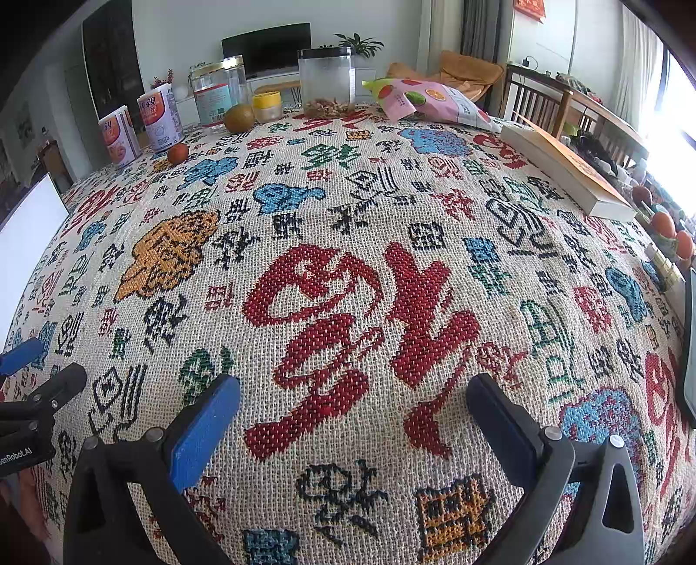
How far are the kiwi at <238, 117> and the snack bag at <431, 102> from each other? 271 millimeters
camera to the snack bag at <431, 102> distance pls 288 millimeters
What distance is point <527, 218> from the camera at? 169 millimeters
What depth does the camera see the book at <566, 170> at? 213 millimeters
